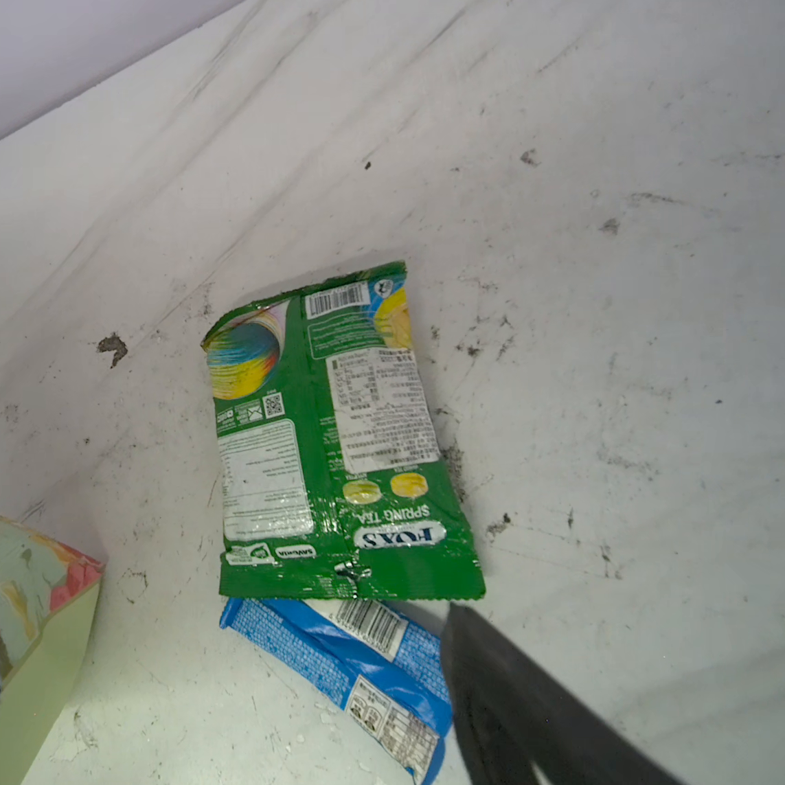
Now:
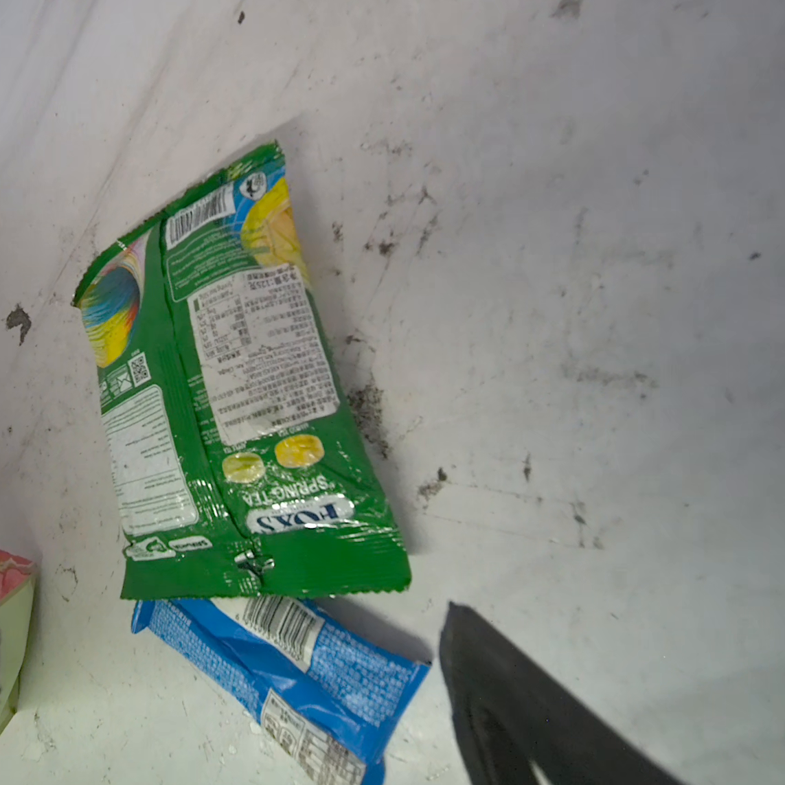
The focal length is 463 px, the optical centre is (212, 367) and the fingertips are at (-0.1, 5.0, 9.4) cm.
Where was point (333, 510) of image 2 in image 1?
[429, 533]
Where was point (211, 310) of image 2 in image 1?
[348, 370]
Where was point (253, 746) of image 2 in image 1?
[321, 735]
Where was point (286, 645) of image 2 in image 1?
[374, 640]
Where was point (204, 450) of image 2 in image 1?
[329, 475]
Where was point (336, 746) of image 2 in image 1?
[416, 721]
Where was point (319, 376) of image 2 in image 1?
[426, 432]
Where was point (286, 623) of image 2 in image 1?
[375, 622]
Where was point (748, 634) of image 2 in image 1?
[714, 642]
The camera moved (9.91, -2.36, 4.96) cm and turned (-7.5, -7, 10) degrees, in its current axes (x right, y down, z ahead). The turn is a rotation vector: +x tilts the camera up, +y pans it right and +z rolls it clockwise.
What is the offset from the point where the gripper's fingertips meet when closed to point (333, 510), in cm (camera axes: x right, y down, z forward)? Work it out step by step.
In image 1: (429, 533)
Lens distortion: small
Without the rotation = (429, 533) rotated by (7.5, 7, -10) degrees = (516, 431)
Parallax in x = 516 - 333 = 183 px
Pixels from centre = 516 - 212 = 304 px
Depth = (focal length × move right - pixels from centre × move ahead) / parallax = (463 × 9.91 - 304 × 4.96) / 183 = (4588.33 - 1507.84) / 183 = 3080.49 / 183 = 16.8 cm
Right of the camera ≈ 4.4 cm
Down from the camera ≈ 4.9 cm
From the fingertips = (right, down, depth) - fingertips = (4.4, 4.9, 16.8) - (-0.1, 5.0, 9.4) = (4.5, -0.1, 7.4) cm
Between the fingers? no
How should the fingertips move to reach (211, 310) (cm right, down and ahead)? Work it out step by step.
In image 1: (348, 370)
Lens distortion: small
Without the rotation = (348, 370) rotated by (7.5, 7, -10) degrees = (407, 278)
Parallax in x = 407 - 211 = 196 px
Pixels from centre = 407 - 212 = 195 px
Depth = (focal length × move right - pixels from centre × move ahead) / parallax = (463 × 9.91 - 195 × 4.96) / 196 = (4588.33 - 967.2) / 196 = 3621.13 / 196 = 18.5 cm
Right of the camera = (x - centre x) × depth / focal length = (211 - 212) × 18.5 / 463 = 0.0 cm
Down from the camera = (y - centre y) × depth / focal length = (310 - 367) × 18.5 / 463 = -2.3 cm
From the fingertips = (right, down, depth) - fingertips = (0.0, -2.3, 18.5) - (-0.1, 5.0, 9.4) = (0.1, -7.3, 9.1) cm
Between the fingers? no
